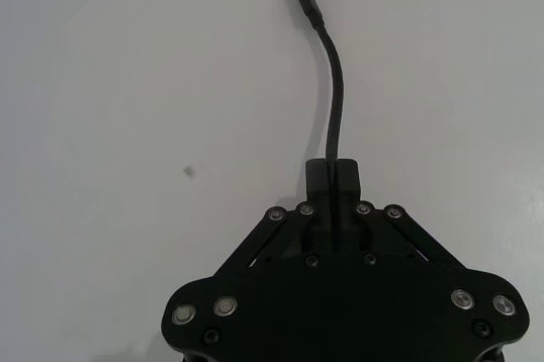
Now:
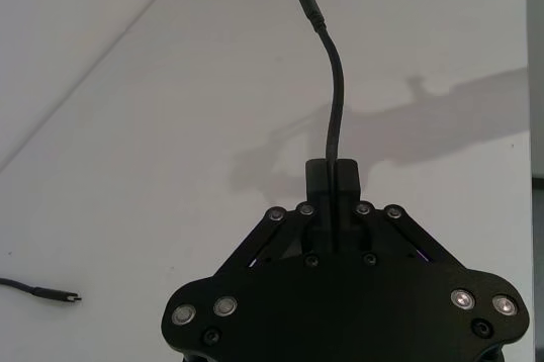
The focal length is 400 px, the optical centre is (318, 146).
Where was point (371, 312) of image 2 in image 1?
on the gripper
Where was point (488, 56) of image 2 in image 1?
out of view
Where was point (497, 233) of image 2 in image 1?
[543, 76]
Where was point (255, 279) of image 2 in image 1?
on the gripper
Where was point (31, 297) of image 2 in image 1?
out of view
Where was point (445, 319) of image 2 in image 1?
on the gripper
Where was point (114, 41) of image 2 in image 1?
out of view
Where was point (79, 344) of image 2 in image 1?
out of view
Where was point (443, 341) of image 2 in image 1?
on the gripper
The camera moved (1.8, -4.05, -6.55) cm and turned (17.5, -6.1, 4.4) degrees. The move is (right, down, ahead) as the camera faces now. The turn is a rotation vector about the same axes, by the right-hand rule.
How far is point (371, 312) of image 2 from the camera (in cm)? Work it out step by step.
Same point in image 1: it moves with the camera, so can't triangulate
Depth ≈ 9.8 cm
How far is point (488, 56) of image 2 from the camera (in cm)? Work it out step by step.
Same point in image 1: out of view, so can't triangulate
Depth ≈ 36.4 cm
